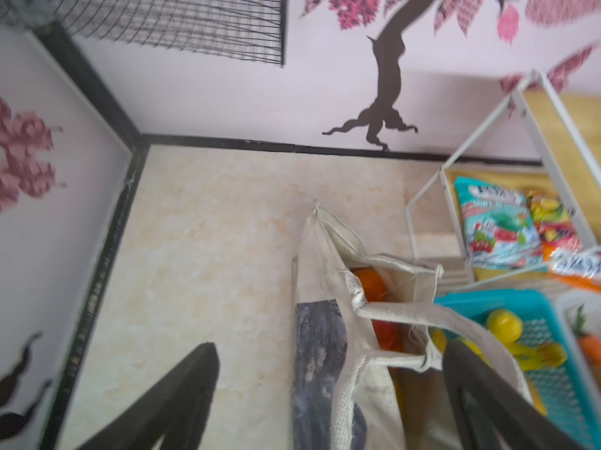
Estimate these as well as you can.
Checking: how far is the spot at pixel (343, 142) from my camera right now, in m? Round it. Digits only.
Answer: 0.66
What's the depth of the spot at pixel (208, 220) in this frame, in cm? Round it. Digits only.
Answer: 57
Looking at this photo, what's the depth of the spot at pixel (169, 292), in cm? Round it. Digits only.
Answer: 51
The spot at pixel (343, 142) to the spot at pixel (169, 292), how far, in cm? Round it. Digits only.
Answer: 50
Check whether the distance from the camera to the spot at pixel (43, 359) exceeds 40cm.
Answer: Yes
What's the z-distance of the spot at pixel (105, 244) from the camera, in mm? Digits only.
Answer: 592
